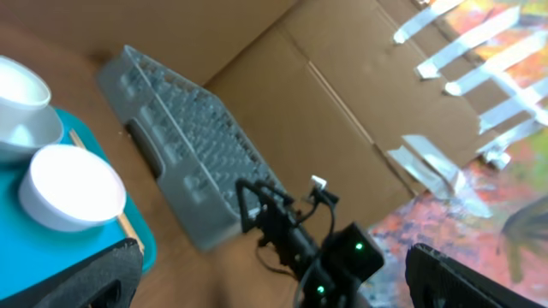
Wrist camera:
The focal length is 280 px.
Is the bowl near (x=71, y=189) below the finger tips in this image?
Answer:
No
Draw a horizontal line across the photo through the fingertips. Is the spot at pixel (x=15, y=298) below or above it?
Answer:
Below
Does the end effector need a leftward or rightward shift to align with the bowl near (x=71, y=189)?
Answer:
Left
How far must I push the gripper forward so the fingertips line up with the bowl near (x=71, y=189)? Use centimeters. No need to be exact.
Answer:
21 cm
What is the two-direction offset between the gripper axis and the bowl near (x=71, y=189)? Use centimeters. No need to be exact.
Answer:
25 cm left, 11 cm down
